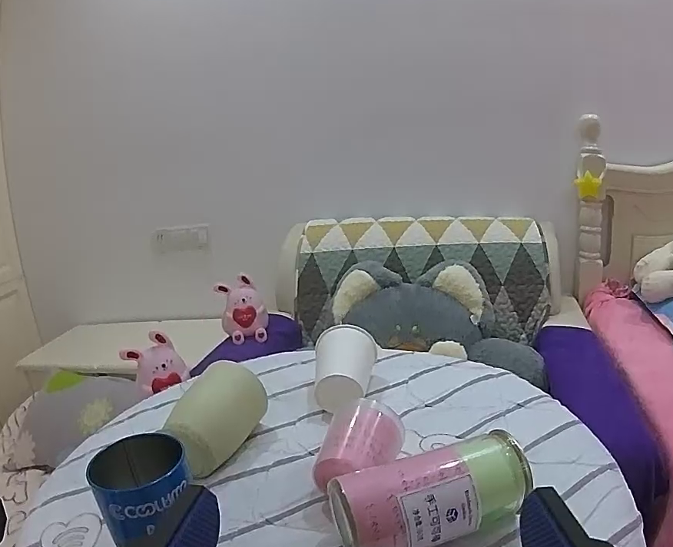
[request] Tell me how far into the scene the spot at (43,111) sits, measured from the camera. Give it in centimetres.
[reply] Looks like 162cm.
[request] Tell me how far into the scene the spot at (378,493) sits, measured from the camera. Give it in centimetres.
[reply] Looks like 27cm.
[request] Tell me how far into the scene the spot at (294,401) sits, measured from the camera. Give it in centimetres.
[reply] Looks like 52cm.
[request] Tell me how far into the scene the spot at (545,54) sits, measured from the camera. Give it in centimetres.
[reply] Looks like 113cm.
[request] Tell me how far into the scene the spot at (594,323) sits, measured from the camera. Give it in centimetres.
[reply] Looks like 106cm.
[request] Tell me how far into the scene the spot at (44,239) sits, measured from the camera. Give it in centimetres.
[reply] Looks like 178cm.
